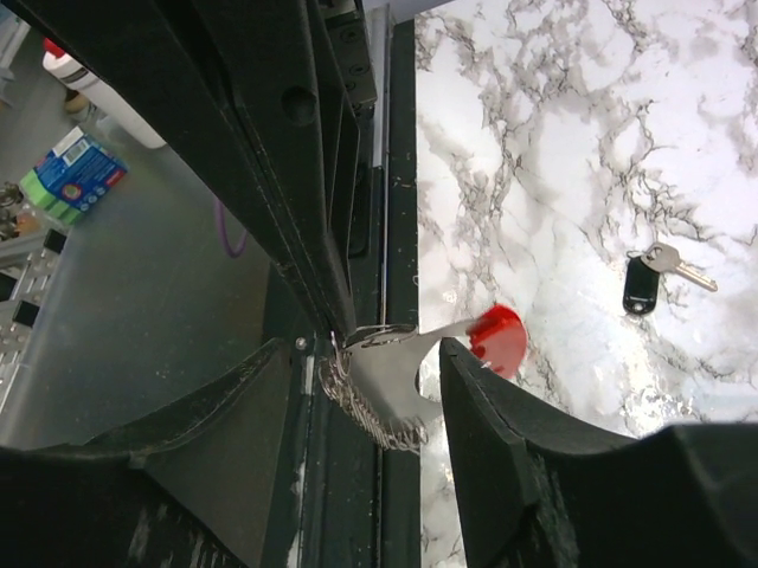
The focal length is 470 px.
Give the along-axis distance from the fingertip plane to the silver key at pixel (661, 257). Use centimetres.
15.8 cm
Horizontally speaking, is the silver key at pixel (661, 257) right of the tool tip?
yes
